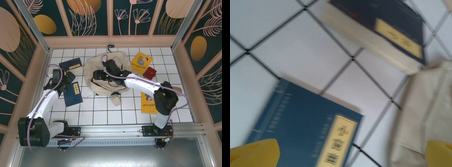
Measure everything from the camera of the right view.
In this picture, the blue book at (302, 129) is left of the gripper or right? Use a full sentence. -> Relative to the gripper, the blue book at (302, 129) is on the left.
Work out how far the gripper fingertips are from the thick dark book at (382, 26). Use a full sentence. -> From the fingertips, the distance to the thick dark book at (382, 26) comes to 202 mm.
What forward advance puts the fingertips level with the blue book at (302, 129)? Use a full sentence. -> The forward distance from the fingertips along the gripper's pointing direction to the blue book at (302, 129) is 76 mm.
